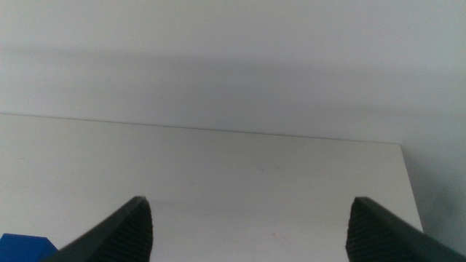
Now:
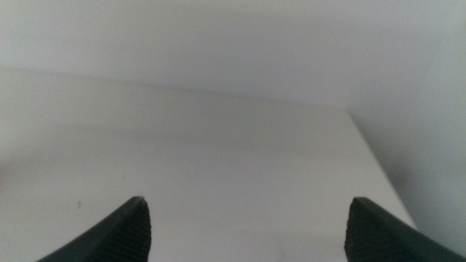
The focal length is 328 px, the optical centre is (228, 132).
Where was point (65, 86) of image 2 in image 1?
[133, 145]
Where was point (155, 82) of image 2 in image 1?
[211, 129]
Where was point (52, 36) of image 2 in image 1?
[113, 98]
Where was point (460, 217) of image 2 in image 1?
out of view
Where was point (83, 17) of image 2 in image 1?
[139, 82]
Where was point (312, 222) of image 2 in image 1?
out of view
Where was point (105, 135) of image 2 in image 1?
[177, 219]
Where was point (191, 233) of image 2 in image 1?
out of view
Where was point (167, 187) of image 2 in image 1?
out of view
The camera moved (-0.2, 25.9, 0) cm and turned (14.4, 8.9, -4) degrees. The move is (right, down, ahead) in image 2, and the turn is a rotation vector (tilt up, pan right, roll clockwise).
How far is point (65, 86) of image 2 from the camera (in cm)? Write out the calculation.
In image 1: (133, 145)
Lens distortion: small
With the camera's turn undone = (133, 145) rotated by (-14.4, -8.9, 4) degrees = (65, 224)
Disparity in y = 224 - 86 = 138 px
Pixels from centre = 224 - 132 = 92 px
Depth = (focal length * move down - pixels from centre * move ahead) / disparity = (328 * 25.9 - 92 * 0) / 138 = (8495.2 - 0) / 138 = 8495.2 / 138 = 61.6 cm
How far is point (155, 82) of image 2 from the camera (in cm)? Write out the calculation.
In image 1: (211, 129)
Lens distortion: small
With the camera's turn undone = (211, 129) rotated by (-14.4, -8.9, 4) degrees = (155, 211)
Disparity in y = 211 - 82 = 129 px
Pixels from centre = 211 - 132 = 79 px
Depth = (focal length * move down - pixels from centre * move ahead) / disparity = (328 * 25.9 - 79 * 0) / 129 = (8495.2 - 0) / 129 = 8495.2 / 129 = 65.9 cm
